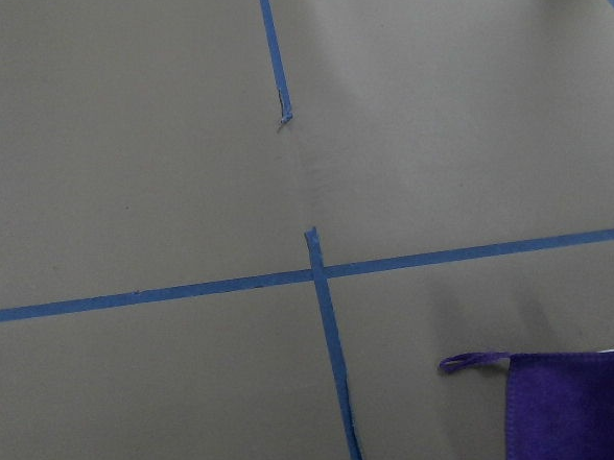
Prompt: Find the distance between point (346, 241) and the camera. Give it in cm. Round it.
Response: Approx. 38 centimetres.

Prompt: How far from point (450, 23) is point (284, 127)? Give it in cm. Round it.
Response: Approx. 23 centimetres.

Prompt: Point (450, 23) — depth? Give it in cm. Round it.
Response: Approx. 53 centimetres.

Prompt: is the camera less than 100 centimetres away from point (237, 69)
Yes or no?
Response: Yes.

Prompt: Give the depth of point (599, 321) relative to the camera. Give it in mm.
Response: Approx. 354 millimetres.

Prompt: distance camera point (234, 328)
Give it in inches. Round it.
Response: Approx. 14 inches.

